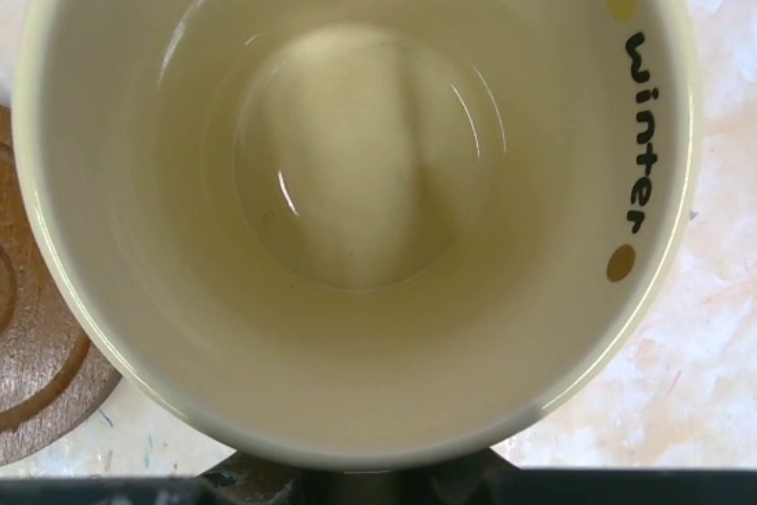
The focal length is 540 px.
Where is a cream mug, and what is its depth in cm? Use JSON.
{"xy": [358, 210], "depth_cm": 14.8}
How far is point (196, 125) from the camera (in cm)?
11.5
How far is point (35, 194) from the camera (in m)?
0.067
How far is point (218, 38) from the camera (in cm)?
10.8
